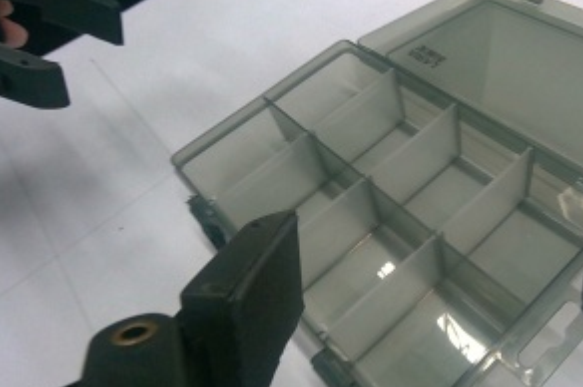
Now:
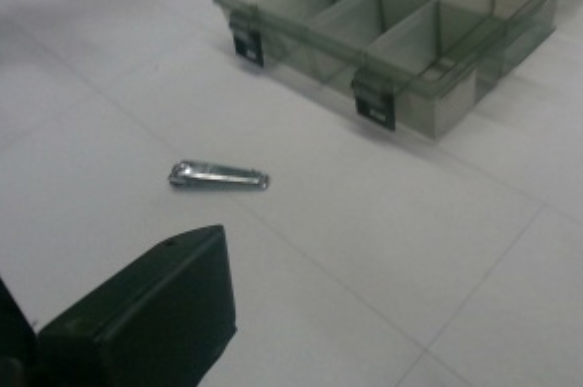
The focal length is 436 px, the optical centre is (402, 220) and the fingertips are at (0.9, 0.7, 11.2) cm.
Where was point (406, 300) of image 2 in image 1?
out of view
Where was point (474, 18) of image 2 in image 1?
[487, 279]
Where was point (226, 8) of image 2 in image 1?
[188, 186]
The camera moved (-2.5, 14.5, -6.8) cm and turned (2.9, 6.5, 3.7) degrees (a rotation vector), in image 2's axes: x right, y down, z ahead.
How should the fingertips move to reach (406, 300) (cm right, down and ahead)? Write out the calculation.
In image 1: out of view, so can't triangulate
Estimated depth ≈ 19.4 cm
Right of the camera = (x − centre x) × depth ÷ focal length = (406 − 402) × 19.4 ÷ 436 = 0.2 cm
Down from the camera = (y − centre y) × depth ÷ focal length = (300 − 220) × 19.4 ÷ 436 = 3.6 cm
From the fingertips = (right, down, depth) − fingertips = (0.2, 3.6, 19.4) − (0.9, 0.7, 11.2) = (-0.7, 2.9, 8.2) cm
Between the fingers? no
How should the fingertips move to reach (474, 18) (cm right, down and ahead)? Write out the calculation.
In image 1: (487, 279)
Lens distortion: small
Without the rotation = (487, 279) rotated by (-2.9, -6.5, -3.7) degrees = (441, 297)
Disparity in y = 297 − 18 = 279 px
Pixels from centre = 297 − 220 = 77 px
Depth = (focal length × move down − pixels from centre × move ahead) ÷ disparity = (436 × 14.5 − 77 × (-6.8)) ÷ 279 = (6322 − (-523.6)) ÷ 279 = 6845.6 ÷ 279 = 24.5 cm
Right of the camera = (x − centre x) × depth ÷ focal length = (474 − 402) × 24.5 ÷ 436 = 4.0 cm
Down from the camera = (y − centre y) × depth ÷ focal length = (18 − 220) × 24.5 ÷ 436 = -11.4 cm
From the fingertips = (right, down, depth) − fingertips = (4.0, -11.4, 24.5) − (0.9, 0.7, 11.2) = (3.1, -12.1, 13.3) cm
Between the fingers? no
